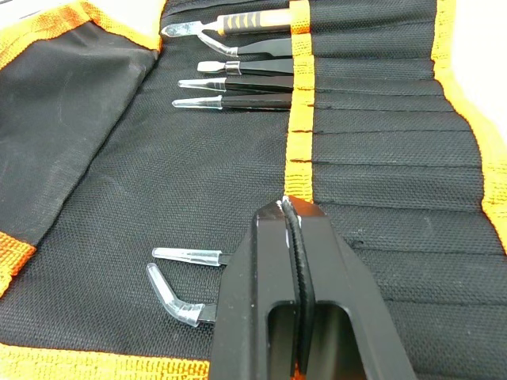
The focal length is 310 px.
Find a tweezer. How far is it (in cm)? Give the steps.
Location: (279, 100)
Edge pixels: (173, 101), (291, 101)
Size in pixels = 291 - 173 = 118 px
True size ~ 5.8 cm
Depth = focal length * true size / size in pixels = 310 * 5.8 / 118 = 15.2 cm
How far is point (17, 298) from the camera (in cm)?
9.8
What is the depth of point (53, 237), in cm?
11.2
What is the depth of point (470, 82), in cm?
13.4
